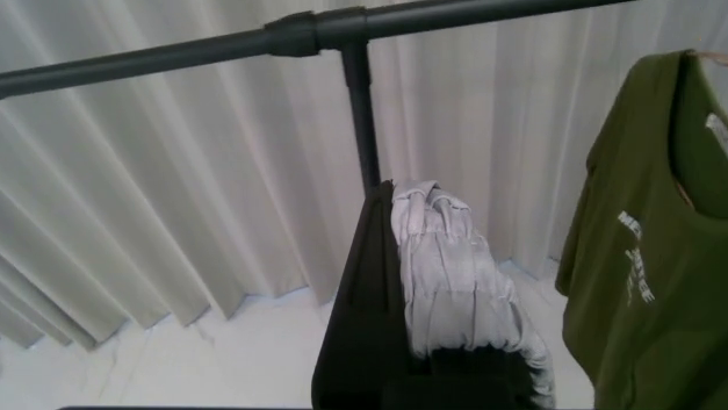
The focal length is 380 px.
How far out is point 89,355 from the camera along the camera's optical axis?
1449mm

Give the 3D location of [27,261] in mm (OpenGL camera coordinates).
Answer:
(-1096, -186, -1217)

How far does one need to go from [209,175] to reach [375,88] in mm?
557

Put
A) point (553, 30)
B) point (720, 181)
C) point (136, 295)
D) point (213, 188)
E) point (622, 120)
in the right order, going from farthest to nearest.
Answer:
point (136, 295) > point (213, 188) > point (553, 30) > point (622, 120) > point (720, 181)

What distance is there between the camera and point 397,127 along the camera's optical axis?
1.068 meters

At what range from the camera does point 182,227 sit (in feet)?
4.047

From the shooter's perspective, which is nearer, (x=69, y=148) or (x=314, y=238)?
(x=69, y=148)

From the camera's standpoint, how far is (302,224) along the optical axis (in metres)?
1.273

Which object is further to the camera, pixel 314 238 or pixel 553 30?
pixel 314 238

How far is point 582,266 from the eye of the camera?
576 mm

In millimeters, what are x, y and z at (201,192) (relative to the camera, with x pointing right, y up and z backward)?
(-514, 40, -1190)

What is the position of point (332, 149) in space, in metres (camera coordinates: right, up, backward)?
(-0.092, 0.165, -1.119)

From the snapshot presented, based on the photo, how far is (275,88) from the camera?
1.001 m

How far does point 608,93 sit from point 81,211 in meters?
1.574

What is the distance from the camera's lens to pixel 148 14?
32.83 inches

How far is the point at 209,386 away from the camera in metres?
1.284

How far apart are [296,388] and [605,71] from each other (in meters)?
1.308

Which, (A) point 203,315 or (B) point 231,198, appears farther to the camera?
(A) point 203,315

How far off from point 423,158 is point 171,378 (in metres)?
1.161

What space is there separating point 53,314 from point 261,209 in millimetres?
890

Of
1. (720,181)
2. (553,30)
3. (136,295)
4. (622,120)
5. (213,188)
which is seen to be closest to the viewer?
(720,181)

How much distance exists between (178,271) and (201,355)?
1.064ft

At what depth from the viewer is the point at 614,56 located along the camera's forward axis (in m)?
0.958
